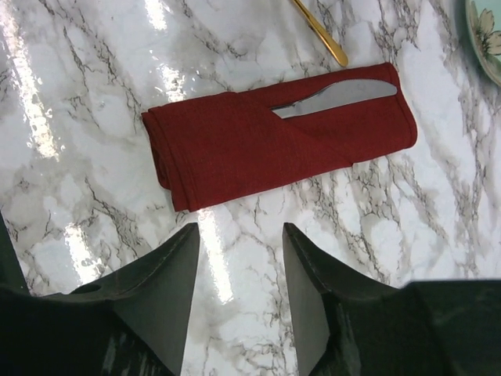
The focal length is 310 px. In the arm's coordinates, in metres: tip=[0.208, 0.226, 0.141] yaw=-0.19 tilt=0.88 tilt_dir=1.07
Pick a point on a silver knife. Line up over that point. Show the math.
Silver knife: at (347, 92)
Where the gripper would land: (199, 209)
Error right in the picture ≈ 0.143 m
Error up in the picture ≈ 0.105 m
Picture right, in the arm's axes = (cos(yaw), sin(yaw)) = (cos(-0.19), sin(-0.19)) = (0.982, -0.189)
Picture up, in the arm's axes = (-sin(yaw), cos(yaw)) = (0.189, 0.982)
Move = error right × picture right + error up × picture up = 0.143 × (0.982, -0.189) + 0.105 × (0.189, 0.982) = (0.160, 0.076) m
New position = tip + move = (0.208, 0.226) + (0.160, 0.076) = (0.368, 0.302) m
Distance to move = √(0.160² + 0.076²) = 0.177 m
Lined up before the move (within 0.02 m)? 0.177 ≥ 0.02, so no
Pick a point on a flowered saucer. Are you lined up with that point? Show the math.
Flowered saucer: at (482, 31)
Where the gripper would land: (199, 209)
Error right in the picture ≈ 0.340 m
Error up in the picture ≈ 0.193 m
Picture right, in the arm's axes = (cos(yaw), sin(yaw)) = (cos(-0.19), sin(-0.19)) = (0.982, -0.189)
Picture up, in the arm's axes = (-sin(yaw), cos(yaw)) = (0.189, 0.982)
Move = error right × picture right + error up × picture up = 0.340 × (0.982, -0.189) + 0.193 × (0.189, 0.982) = (0.370, 0.125) m
New position = tip + move = (0.208, 0.226) + (0.370, 0.125) = (0.578, 0.351) m
Distance to move = √(0.370² + 0.125²) = 0.391 m
Lined up (within 0.02 m)? 0.391 ≥ 0.02, so no
